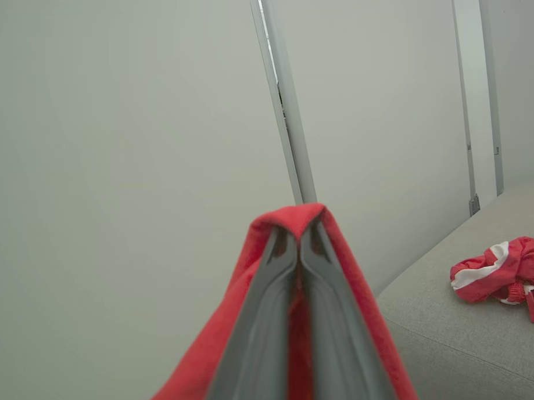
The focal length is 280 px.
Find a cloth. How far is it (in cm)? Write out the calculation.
Location: (513, 274)
Edge pixels: (511, 304), (532, 238)
Size in the image = sqrt((532 - 511)**2 + (304 - 238)**2) = 69 px
True size ~ 11.1 cm
Depth = focal length * true size / size in the image = 280 * 11.1 / 69 = 45.0 cm
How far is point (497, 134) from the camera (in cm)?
130.3
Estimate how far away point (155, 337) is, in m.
0.544
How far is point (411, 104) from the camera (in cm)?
107.4
